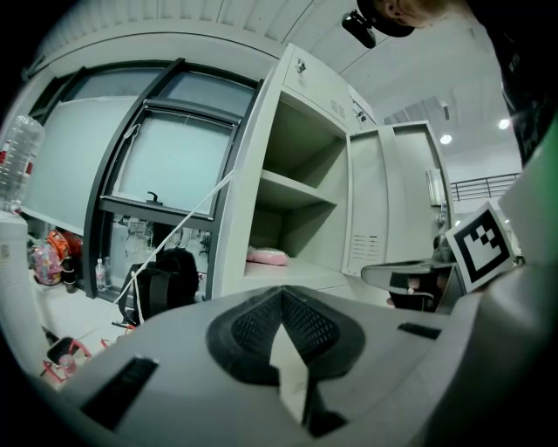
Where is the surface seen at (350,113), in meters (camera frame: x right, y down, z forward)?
(0.268, -0.415, 0.381)

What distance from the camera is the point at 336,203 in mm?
376

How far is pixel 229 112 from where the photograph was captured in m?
0.851

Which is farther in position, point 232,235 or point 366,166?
point 366,166

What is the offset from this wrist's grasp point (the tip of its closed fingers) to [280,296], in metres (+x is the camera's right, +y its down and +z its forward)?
(-0.008, 0.007, -0.010)

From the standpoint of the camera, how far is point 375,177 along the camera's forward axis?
0.951 ft

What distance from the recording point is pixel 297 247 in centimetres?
52.3

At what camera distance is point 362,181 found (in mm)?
315

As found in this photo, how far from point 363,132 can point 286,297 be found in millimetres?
467

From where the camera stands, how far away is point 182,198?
2.477 ft

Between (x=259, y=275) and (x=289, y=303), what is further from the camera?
(x=259, y=275)

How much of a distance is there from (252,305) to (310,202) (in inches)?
15.21

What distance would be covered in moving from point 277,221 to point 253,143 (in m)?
0.490

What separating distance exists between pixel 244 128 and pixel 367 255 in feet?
3.774

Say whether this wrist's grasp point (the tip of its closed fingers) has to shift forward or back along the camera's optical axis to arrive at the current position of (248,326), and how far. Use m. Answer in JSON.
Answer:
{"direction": "back", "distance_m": 0.043}

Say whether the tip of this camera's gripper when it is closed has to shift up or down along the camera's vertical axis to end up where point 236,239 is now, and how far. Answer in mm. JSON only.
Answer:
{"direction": "up", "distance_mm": 28}

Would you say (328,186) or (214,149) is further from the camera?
(214,149)

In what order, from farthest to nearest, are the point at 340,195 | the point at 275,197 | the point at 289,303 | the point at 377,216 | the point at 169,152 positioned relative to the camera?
the point at 169,152, the point at 275,197, the point at 340,195, the point at 377,216, the point at 289,303

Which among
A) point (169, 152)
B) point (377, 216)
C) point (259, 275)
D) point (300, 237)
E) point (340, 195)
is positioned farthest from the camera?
point (169, 152)

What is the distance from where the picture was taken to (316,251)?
1.403ft

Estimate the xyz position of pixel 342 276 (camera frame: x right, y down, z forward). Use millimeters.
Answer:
(154, 132, 294)

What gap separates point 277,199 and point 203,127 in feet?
3.147

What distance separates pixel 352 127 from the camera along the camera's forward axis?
1.221ft

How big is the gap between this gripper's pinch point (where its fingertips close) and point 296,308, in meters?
0.026

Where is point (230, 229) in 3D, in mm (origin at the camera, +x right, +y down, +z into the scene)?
(-72, 10, 185)

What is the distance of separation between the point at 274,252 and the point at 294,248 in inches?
9.33

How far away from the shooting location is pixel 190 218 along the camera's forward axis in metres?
0.735
